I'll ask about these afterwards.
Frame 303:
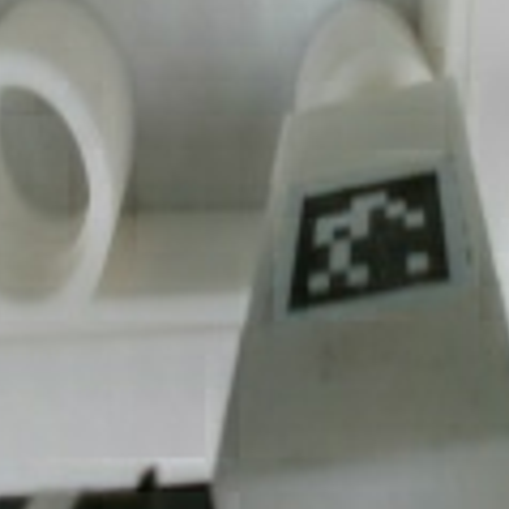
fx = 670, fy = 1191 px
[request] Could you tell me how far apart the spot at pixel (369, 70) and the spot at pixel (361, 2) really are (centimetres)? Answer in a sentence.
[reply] The estimated distance from the spot at pixel (361, 2) to the spot at pixel (369, 70) is 2.0 centimetres.
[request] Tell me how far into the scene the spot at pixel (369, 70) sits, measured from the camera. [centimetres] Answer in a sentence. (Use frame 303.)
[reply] The camera sees the spot at pixel (369, 70) at a depth of 13.1 centimetres.
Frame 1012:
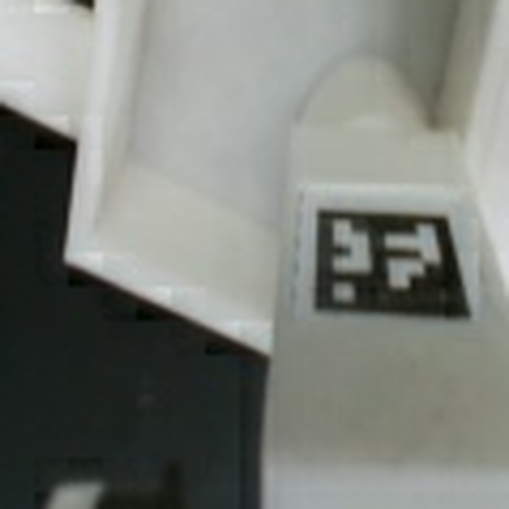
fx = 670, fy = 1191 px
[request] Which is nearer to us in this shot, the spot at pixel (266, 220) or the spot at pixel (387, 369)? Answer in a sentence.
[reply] Checking the spot at pixel (266, 220) against the spot at pixel (387, 369), the one with less depth is the spot at pixel (387, 369).
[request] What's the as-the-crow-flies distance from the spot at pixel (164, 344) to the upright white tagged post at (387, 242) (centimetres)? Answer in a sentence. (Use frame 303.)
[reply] The straight-line distance between the spot at pixel (164, 344) and the upright white tagged post at (387, 242) is 6.6 centimetres.
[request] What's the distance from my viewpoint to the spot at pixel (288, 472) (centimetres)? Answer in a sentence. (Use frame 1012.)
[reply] From the lens, the spot at pixel (288, 472) is about 6.4 centimetres away.
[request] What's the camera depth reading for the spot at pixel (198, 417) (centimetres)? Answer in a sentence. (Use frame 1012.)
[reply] The camera sees the spot at pixel (198, 417) at a depth of 17.1 centimetres.
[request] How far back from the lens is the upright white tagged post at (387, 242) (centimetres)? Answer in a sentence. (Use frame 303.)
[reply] The upright white tagged post at (387, 242) sits 8.7 centimetres from the camera.
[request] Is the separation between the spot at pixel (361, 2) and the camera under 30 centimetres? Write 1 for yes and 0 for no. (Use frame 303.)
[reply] 1
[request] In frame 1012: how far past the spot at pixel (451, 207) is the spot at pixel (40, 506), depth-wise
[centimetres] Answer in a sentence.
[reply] Depth-wise, the spot at pixel (40, 506) exceeds the spot at pixel (451, 207) by 7.9 centimetres.
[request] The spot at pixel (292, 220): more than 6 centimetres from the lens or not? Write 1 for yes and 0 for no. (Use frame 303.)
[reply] 1
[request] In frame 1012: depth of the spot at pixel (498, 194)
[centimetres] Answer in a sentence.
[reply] Seen from the camera, the spot at pixel (498, 194) lies at a depth of 12.2 centimetres.
